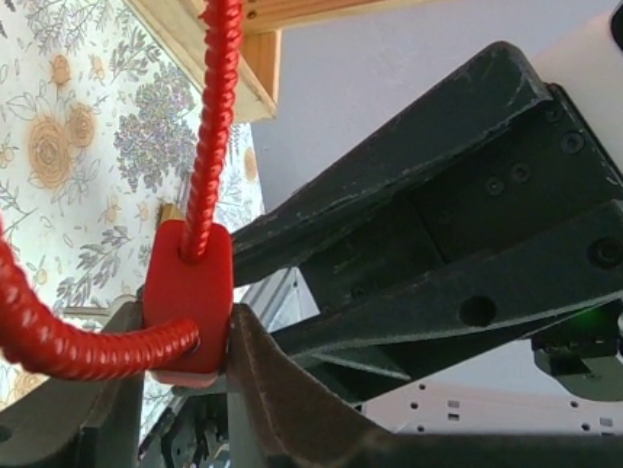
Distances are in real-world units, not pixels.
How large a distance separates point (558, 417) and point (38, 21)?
1.534 ft

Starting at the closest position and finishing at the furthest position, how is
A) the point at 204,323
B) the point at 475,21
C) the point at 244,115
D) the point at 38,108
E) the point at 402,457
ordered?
1. the point at 402,457
2. the point at 204,323
3. the point at 38,108
4. the point at 244,115
5. the point at 475,21

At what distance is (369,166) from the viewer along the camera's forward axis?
0.595 feet

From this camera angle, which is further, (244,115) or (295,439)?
(244,115)

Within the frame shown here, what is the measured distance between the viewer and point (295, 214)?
0.175 m

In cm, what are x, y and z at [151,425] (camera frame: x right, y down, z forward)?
(-12.7, 15.2, 48.0)

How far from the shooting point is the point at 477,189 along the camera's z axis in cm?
19.4

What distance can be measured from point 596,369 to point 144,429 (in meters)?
0.319

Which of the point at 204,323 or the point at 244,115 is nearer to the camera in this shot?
the point at 204,323

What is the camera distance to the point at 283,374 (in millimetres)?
99

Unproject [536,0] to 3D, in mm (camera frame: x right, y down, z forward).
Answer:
(226, -239, 690)

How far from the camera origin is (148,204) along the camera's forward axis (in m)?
0.487

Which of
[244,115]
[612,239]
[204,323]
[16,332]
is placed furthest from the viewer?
[244,115]

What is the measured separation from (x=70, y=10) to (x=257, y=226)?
30.0 cm

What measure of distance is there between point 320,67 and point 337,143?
0.094 metres

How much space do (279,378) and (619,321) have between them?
0.228 meters

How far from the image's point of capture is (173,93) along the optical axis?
0.535 metres

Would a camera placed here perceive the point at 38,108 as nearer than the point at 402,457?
No

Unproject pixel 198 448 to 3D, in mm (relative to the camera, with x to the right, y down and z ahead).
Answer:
(-99, 186, 531)

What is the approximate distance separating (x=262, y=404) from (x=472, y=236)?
0.405ft

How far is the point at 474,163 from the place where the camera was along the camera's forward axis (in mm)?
193

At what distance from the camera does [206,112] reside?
0.357 feet

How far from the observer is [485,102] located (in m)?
0.180
